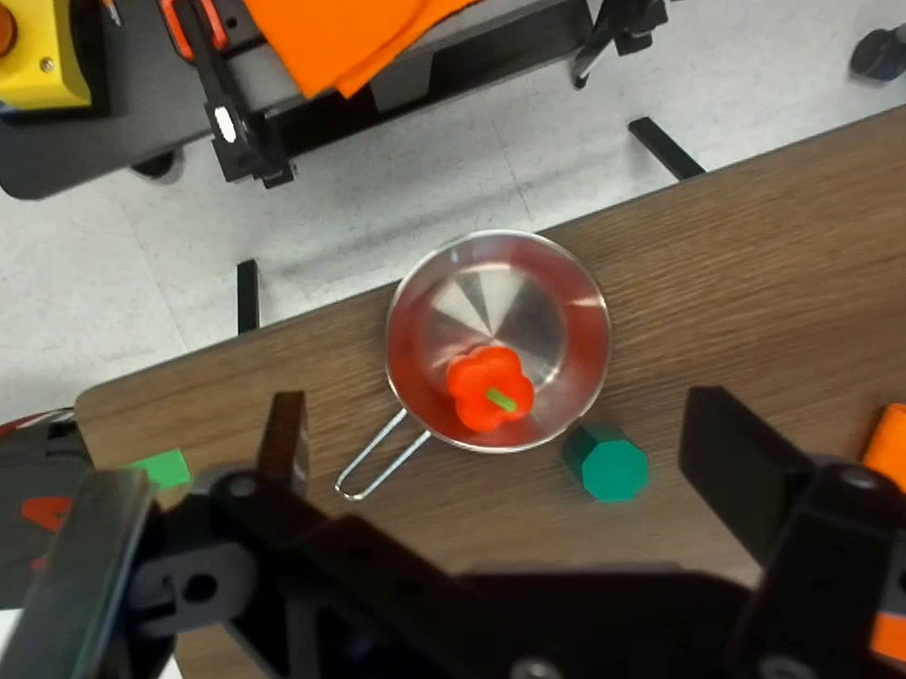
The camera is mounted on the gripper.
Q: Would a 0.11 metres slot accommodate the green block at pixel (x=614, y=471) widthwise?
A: yep
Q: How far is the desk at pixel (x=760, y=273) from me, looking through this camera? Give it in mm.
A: 440
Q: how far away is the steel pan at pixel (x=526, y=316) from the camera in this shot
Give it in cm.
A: 44.8
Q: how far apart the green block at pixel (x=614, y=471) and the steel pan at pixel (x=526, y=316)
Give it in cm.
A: 11.0
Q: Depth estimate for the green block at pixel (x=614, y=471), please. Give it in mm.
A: 415
